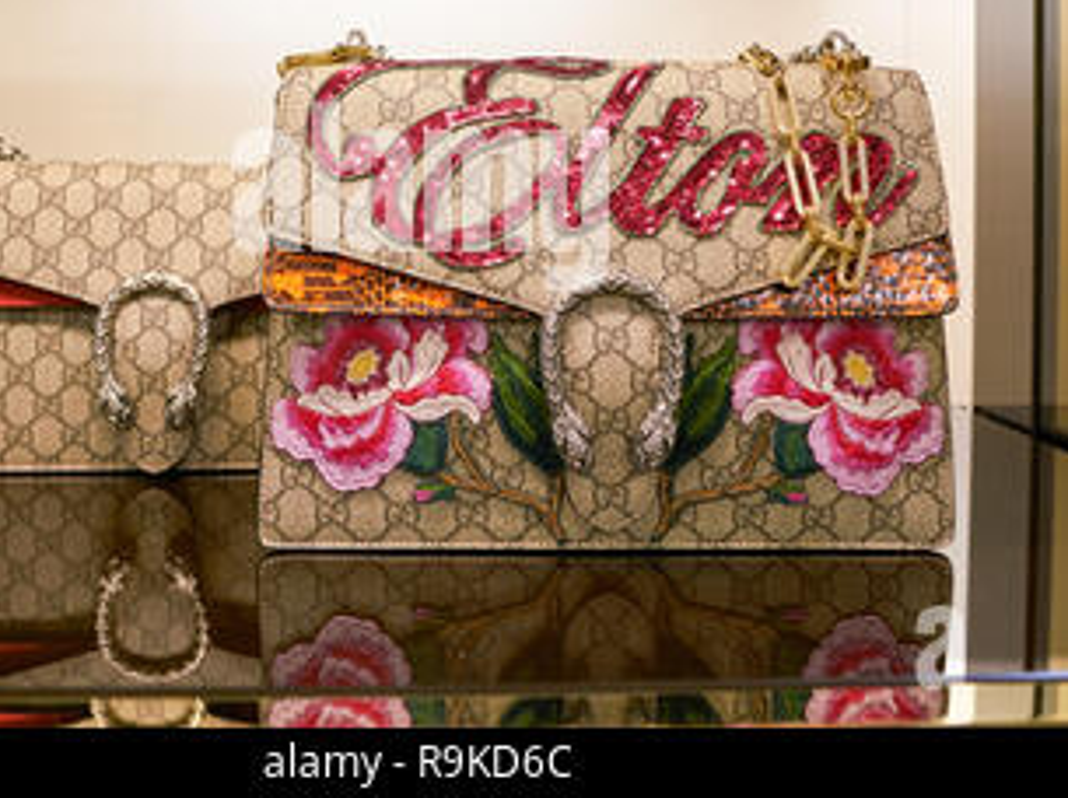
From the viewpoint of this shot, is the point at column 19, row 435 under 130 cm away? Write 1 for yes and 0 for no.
1

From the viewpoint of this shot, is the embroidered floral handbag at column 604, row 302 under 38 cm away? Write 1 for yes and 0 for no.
0

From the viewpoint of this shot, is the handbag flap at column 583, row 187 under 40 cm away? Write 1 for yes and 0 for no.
0

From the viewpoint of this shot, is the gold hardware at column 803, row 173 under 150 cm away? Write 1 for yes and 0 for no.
1

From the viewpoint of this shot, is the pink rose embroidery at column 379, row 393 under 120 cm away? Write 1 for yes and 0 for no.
1

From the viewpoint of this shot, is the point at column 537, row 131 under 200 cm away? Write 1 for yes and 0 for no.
1

